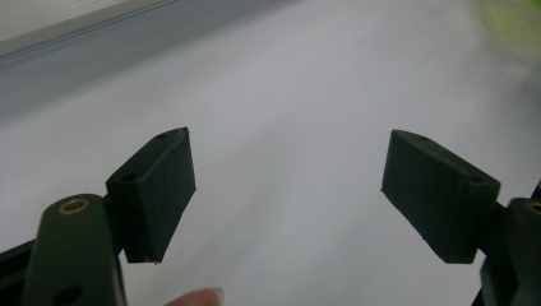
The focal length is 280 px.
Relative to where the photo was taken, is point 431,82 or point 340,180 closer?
point 340,180

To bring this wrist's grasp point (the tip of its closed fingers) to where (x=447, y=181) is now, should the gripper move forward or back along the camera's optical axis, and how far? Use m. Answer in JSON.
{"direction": "back", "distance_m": 0.029}

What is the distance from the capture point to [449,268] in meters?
0.182

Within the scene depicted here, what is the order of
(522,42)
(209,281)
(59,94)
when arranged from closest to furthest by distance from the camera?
(209,281)
(59,94)
(522,42)

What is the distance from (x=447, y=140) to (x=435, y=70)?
0.080m

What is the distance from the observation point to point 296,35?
24.5cm

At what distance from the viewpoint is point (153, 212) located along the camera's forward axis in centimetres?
7.5

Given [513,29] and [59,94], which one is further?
[513,29]

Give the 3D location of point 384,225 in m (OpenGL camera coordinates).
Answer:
(0.076, -0.048, -0.185)

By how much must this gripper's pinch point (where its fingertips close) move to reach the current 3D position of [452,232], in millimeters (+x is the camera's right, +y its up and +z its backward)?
(47, -27, 29)

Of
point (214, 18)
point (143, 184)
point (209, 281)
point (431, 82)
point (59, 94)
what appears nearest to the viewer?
point (143, 184)

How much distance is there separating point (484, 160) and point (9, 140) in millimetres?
336

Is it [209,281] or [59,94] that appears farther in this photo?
[59,94]

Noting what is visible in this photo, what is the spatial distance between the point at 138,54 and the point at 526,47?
419 millimetres

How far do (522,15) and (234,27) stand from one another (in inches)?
14.85

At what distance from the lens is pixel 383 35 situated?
273 millimetres

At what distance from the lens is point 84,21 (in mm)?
187

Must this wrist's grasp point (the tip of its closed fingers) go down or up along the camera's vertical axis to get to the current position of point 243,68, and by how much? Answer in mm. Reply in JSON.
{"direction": "up", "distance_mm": 61}

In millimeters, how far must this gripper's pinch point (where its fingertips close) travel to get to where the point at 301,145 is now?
91

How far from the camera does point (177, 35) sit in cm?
21.5

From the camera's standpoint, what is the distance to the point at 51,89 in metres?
0.173

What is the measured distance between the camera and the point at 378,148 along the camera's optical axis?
0.211m

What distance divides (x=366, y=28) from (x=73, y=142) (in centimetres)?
26.5

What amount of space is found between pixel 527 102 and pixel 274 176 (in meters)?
0.285

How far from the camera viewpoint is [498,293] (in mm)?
63

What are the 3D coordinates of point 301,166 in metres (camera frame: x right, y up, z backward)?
(0.021, -0.009, -0.190)

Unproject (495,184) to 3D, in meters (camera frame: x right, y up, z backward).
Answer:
(0.059, -0.008, -0.072)
